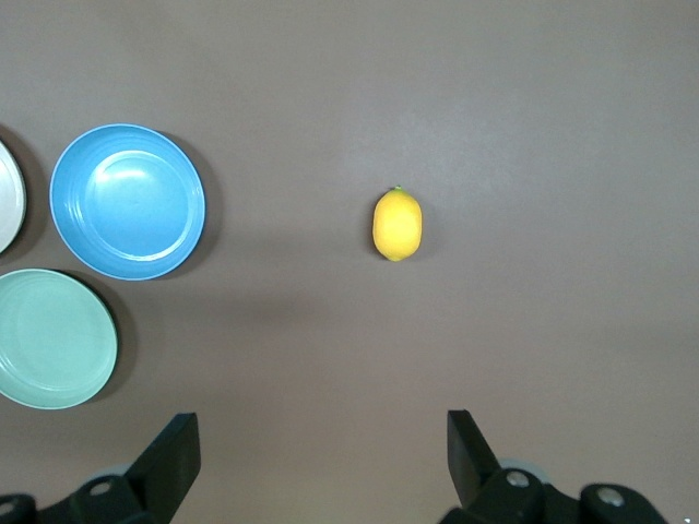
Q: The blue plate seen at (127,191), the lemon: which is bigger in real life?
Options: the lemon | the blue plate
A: the blue plate
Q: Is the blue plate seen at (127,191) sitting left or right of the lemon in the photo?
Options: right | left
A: left
